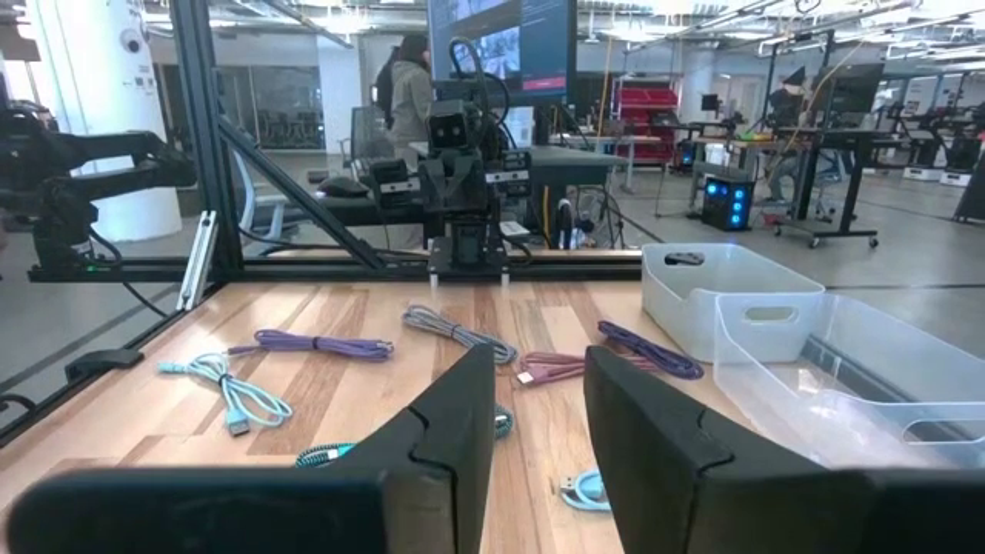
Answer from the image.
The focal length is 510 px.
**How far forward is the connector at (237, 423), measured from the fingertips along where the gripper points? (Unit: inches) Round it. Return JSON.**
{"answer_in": 10}

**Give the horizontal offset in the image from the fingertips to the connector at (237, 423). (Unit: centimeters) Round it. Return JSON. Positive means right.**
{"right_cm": -22}

